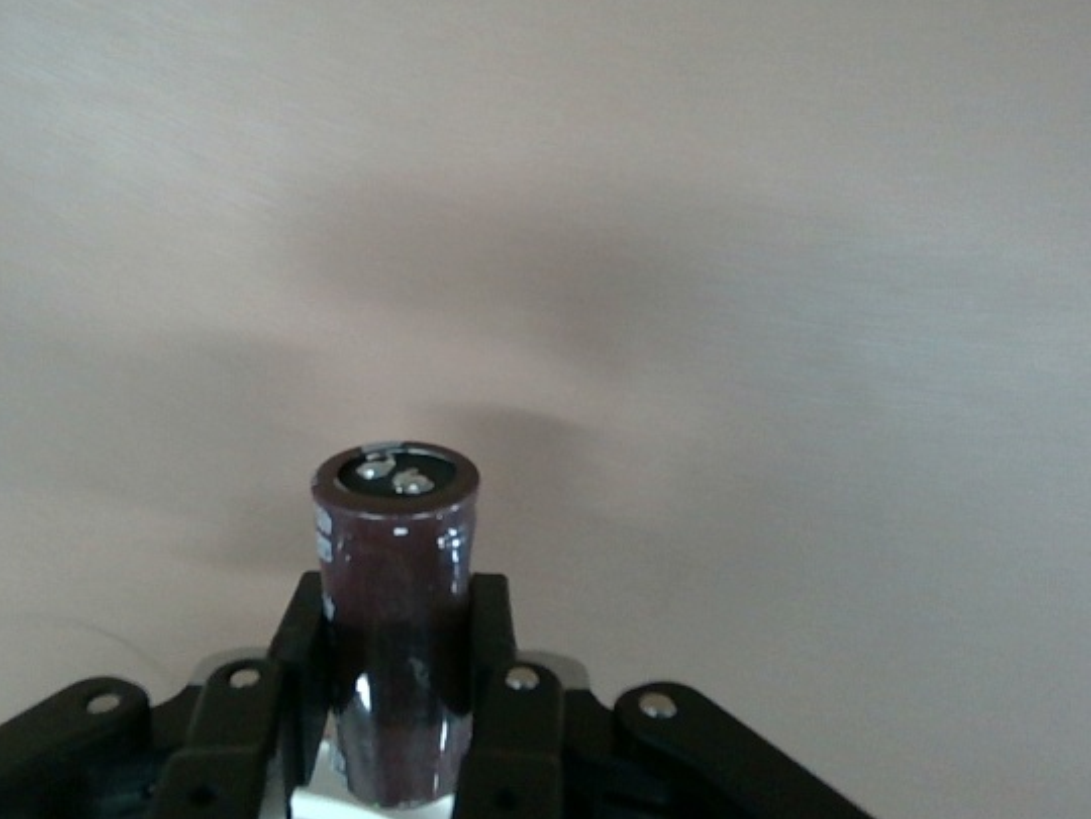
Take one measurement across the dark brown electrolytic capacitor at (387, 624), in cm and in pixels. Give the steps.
Actual size ≈ 2.4 cm
Edge pixels: (330, 624), (467, 624)
Size in pixels = 467 - 330 = 137 px
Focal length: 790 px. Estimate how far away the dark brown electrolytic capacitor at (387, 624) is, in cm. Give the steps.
Depth = focal length × actual size / size in pixels = 790 × 2.4 / 137 = 13.8 cm
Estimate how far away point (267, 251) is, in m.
0.20
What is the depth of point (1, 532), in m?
0.21
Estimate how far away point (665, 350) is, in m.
0.21
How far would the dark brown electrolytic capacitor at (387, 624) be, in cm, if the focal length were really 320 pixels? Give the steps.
Depth = focal length × actual size / size in pixels = 320 × 2.4 / 137 = 5.6 cm
